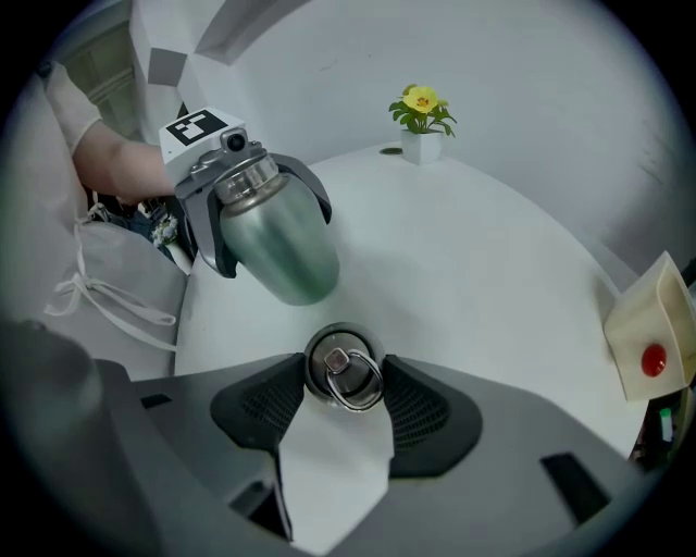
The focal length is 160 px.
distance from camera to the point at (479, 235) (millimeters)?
170 mm

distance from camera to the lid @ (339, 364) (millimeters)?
84 mm

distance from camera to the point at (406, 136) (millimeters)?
269 mm

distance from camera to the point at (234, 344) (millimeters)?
157 mm

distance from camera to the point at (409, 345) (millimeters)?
126 mm

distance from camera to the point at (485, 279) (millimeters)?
140 mm

